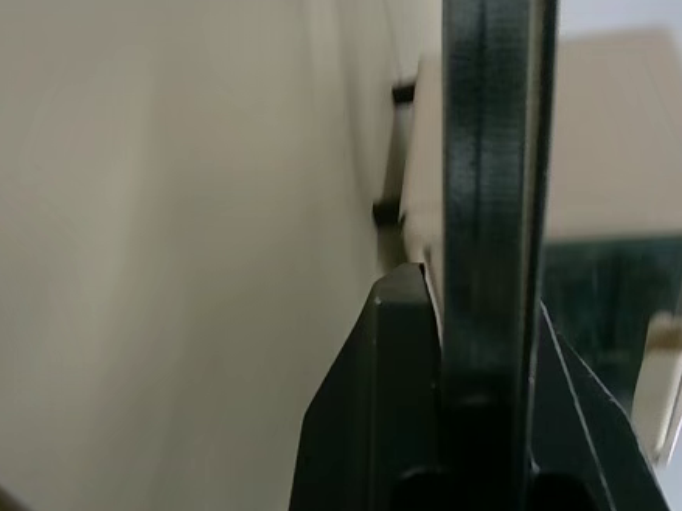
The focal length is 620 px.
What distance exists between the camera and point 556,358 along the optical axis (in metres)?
0.069

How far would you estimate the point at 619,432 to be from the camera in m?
0.064

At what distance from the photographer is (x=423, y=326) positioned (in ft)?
0.240

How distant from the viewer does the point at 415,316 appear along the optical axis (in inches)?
2.96

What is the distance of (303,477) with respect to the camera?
0.211 feet

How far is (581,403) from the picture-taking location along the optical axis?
0.066 m
